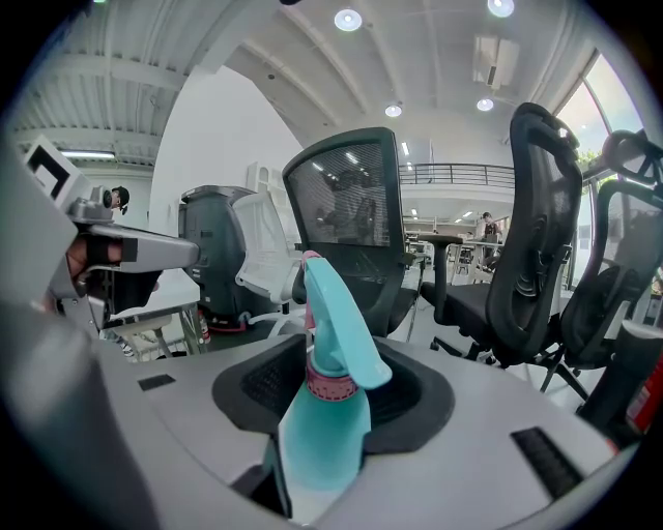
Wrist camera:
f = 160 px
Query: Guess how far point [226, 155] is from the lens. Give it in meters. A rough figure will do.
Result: 1.73 m
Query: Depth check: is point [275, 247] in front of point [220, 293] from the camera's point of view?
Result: Yes
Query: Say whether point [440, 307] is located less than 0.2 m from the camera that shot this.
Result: No
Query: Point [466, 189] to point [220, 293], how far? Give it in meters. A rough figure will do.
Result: 5.54 m
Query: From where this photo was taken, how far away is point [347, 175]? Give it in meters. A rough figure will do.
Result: 0.42 m
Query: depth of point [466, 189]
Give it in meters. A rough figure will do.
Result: 3.33 m
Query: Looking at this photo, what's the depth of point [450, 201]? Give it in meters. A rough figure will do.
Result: 3.73 m
